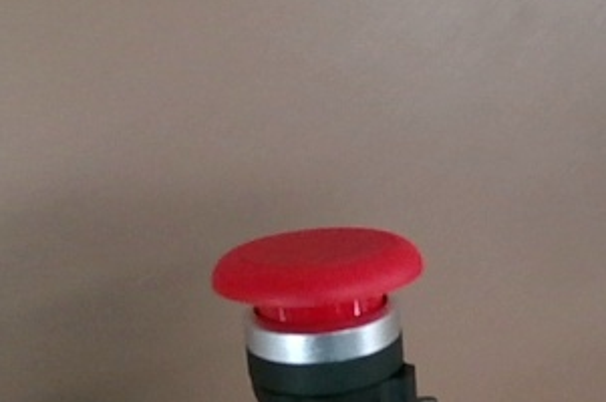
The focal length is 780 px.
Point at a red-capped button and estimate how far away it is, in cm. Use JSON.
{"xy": [323, 280], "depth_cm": 13.4}
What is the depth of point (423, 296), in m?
0.365
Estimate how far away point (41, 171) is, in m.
0.337
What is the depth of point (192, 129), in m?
0.343
